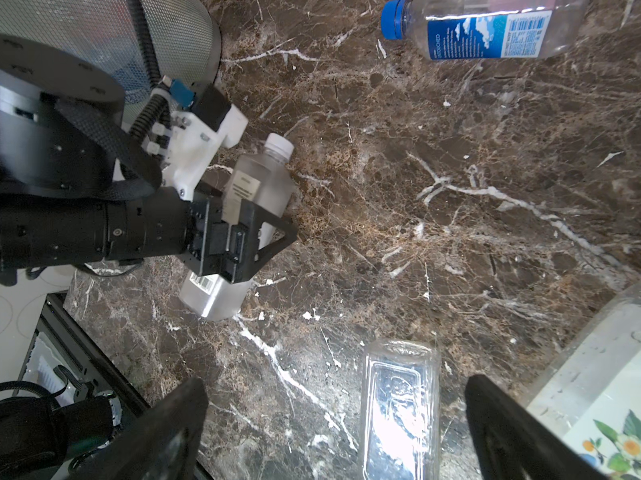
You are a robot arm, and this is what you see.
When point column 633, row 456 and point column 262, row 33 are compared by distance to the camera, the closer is point column 633, row 456.
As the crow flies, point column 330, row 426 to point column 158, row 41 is 0.478 meters.
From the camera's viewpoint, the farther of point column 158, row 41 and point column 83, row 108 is point column 158, row 41.
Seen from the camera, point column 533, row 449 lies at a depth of 0.059 meters.
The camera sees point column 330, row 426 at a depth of 0.273 meters.
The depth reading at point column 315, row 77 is 0.339 meters.
